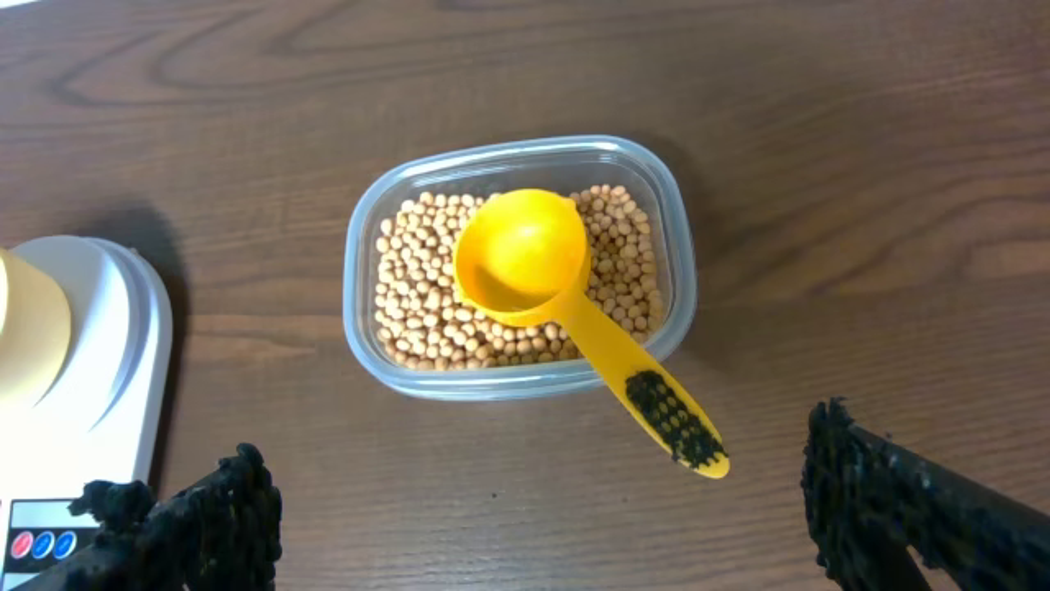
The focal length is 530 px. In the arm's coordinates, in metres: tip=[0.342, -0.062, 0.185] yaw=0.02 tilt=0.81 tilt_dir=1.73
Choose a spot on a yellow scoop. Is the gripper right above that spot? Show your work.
Yellow scoop: pixel (522, 251)
Where the gripper would land: (572, 496)
Error right in the image ≈ -0.021 m
Error up in the image ≈ 0.115 m
Image right, in the arm's axes = (cos(yaw), sin(yaw)) = (cos(0.02), sin(0.02)) = (1.000, 0.020)
Image up, in the arm's axes = (-sin(yaw), cos(yaw)) = (-0.020, 1.000)
Move = error right × image right + error up × image up = -0.021 × (1.000, 0.020) + 0.115 × (-0.020, 1.000) = (-0.023, 0.115) m
New position = tip + move = (0.342, -0.062) + (-0.023, 0.115) = (0.319, 0.053) m
Distance to move = √((-0.023)² + 0.115²) = 0.117 m
Lined up (within 0.02 m)? 0.117 ≥ 0.02, so no
